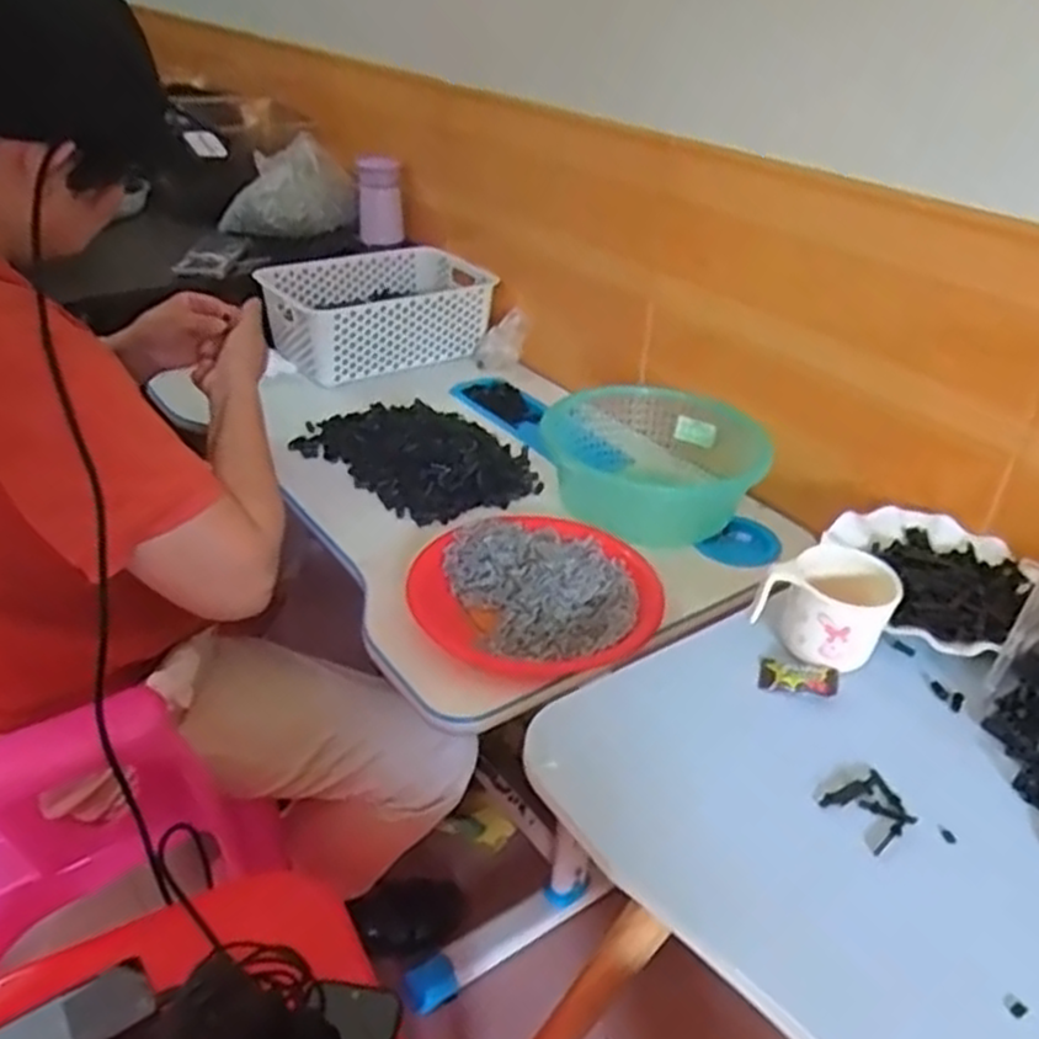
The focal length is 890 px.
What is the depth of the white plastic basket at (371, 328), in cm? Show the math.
Edges: (266, 316), (498, 282)
Real size ≈ 34.8 cm
Apparent size = √((498 - 266)² + (316 - 282)²) = 234 px
Depth = focal length × real size / apparent size = 890 × 34.8 / 234 = 132.4 cm
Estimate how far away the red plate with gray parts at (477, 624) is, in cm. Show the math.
Edges: (405, 597), (665, 599)
Real size ≈ 24.1 cm
Apparent size = √((665 - 405)² + (599 - 597)²) = 260 px
Depth = focal length × real size / apparent size = 890 × 24.1 / 260 = 82.5 cm
